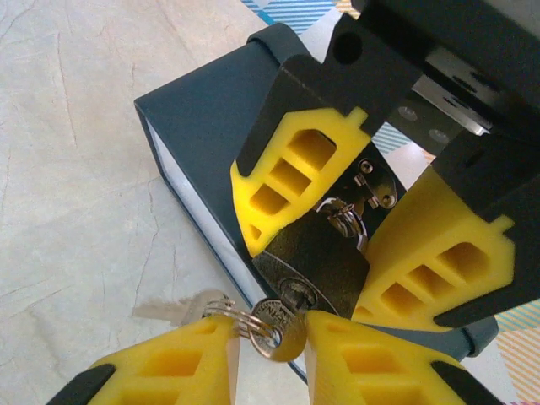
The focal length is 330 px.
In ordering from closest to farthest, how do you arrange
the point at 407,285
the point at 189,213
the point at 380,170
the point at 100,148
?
the point at 407,285, the point at 380,170, the point at 100,148, the point at 189,213

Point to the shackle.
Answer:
(342,221)

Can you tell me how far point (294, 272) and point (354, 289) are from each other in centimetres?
2.0

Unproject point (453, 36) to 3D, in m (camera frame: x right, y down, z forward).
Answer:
(0.032, -0.028, 0.056)

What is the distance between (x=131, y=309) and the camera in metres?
0.19

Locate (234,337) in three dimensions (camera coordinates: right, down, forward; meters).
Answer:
(-0.008, 0.034, 0.084)

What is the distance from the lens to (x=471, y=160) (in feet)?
0.27

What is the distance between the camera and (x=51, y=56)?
21.4cm

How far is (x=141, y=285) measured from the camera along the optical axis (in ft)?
0.66

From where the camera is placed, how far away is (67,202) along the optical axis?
187 millimetres

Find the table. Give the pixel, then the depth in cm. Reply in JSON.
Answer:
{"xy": [76, 169], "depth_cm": 19.9}

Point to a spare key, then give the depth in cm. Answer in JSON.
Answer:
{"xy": [173, 309], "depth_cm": 21.1}

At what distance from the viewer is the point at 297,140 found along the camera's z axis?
83 mm

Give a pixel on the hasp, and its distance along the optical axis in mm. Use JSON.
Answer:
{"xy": [371, 179], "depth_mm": 133}

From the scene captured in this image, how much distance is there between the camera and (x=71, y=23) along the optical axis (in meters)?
0.24

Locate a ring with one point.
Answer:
(245, 321)

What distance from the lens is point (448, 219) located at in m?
0.08

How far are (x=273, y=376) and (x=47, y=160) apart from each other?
213mm

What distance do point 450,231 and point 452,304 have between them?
0.02 meters

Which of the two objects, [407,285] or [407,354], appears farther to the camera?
[407,285]

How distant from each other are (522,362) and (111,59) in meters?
0.60

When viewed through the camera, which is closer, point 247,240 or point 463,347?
point 247,240

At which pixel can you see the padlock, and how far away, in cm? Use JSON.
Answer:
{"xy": [316, 257], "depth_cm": 10.1}
